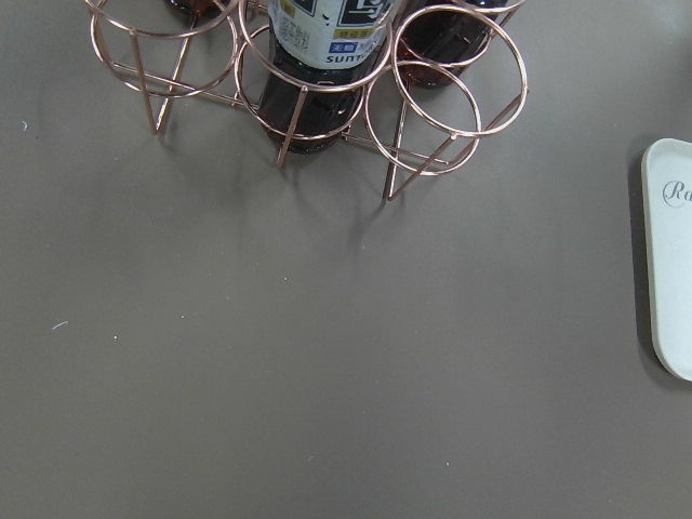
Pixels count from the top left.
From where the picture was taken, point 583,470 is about 38.8 cm away.
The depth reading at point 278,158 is 36.5 cm.
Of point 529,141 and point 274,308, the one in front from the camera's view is point 274,308.
